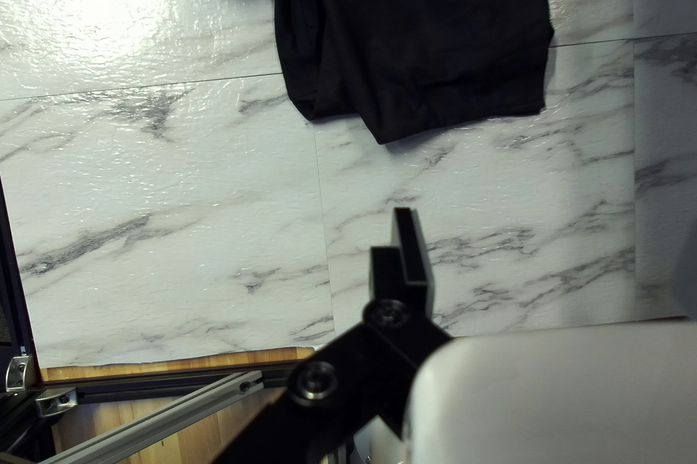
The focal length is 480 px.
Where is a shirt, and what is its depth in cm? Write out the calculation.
Pixel: (434, 50)
Endpoints: (278, 55), (547, 55)
Span in the image = 547 - 278 = 269 px
Real span ≈ 24.8 cm
Distance from the camera = focal length * real span / span in the image = 480 * 24.8 / 269 = 44.3 cm
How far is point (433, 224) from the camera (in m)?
0.48
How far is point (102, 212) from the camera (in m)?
0.47
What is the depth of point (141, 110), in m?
0.46
